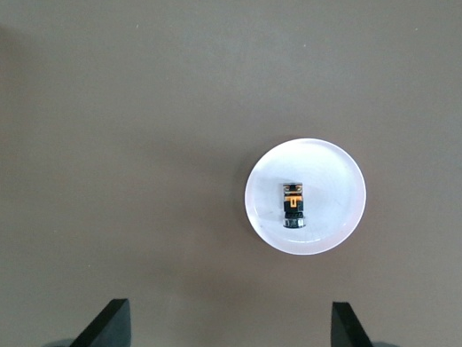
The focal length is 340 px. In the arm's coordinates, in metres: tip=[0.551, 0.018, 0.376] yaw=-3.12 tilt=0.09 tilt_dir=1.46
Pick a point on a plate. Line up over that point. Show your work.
Plate: at (330, 175)
Spot straight below the gripper: (249, 174)
Gap right in the picture: about 0.124 m
Gap up in the picture: about -0.005 m
Picture right, in the arm's axes = (cos(yaw), sin(yaw)) = (cos(-3.12), sin(-3.12)) = (-1.000, -0.022)
Picture up, in the arm's axes = (-sin(yaw), cos(yaw)) = (0.022, -1.000)
Move = gap right * picture right + gap up * picture up = 0.124 * (-1.000, -0.022) + (-0.005) * (0.022, -1.000) = (-0.124, 0.002) m
Goal = tip + move = (0.551, 0.018) + (-0.124, 0.002) = (0.427, 0.020) m
Length of the move = sqrt((-0.124)^2 + 0.002^2) = 0.124 m
Lined up to begin with (within 0.02 m)? 0.124 >= 0.02, so no
